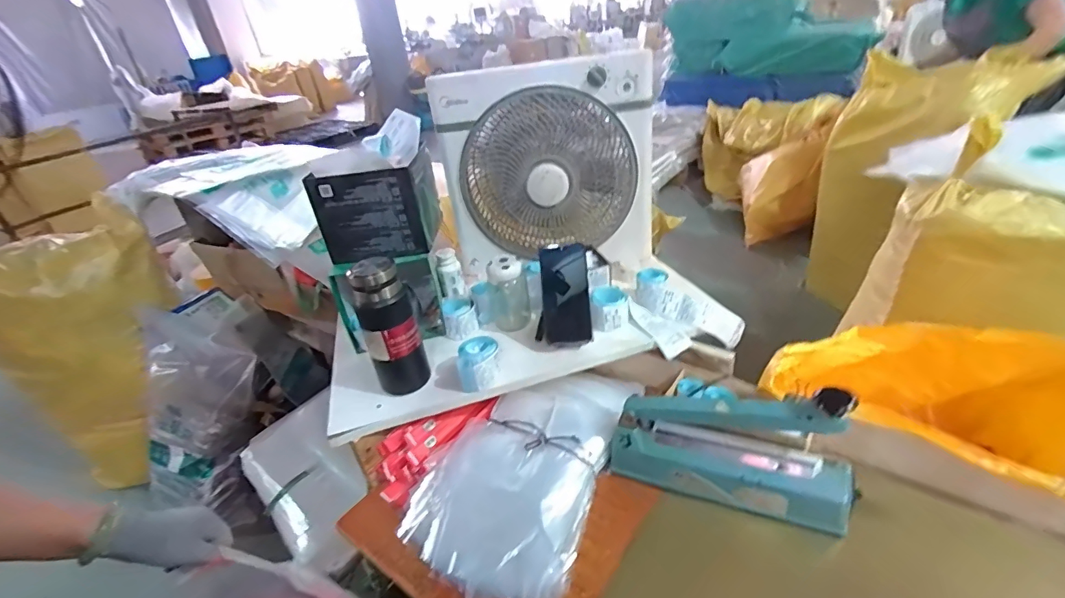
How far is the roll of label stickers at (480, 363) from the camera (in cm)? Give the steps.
Edge pixels: (478, 335), (478, 391)
Physical span ≈ 9.0 cm
Apparent span = 391 − 335 = 56 px
Focal length ≈ 480 px
Distance from the camera = focal length × physical span ÷ apparent span = 480 × 9.0 ÷ 56 = 77.1 cm
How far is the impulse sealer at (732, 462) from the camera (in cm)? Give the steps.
Edge pixels: (621, 415), (854, 477)
Physical span ≈ 32.4 cm
Apparent span = √((854 − 621)² + (477 − 415)²) = 241 px
Distance from the camera = focal length × physical span ÷ apparent span = 480 × 32.4 ÷ 241 = 64.5 cm
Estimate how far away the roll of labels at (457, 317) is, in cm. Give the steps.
Edge pixels: (459, 298), (459, 341)
Physical span ≈ 8.2 cm
Apparent span = 341 − 298 = 43 px
Distance from the camera = focal length × physical span ÷ apparent span = 480 × 8.2 ÷ 43 = 91.5 cm
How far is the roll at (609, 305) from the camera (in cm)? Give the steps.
Edge pixels: (609, 285), (609, 332)
Physical span ≈ 8.5 cm
Apparent span = 332 − 285 = 47 px
Distance from the camera = focal length × physical span ÷ apparent span = 480 × 8.5 ÷ 47 = 86.8 cm
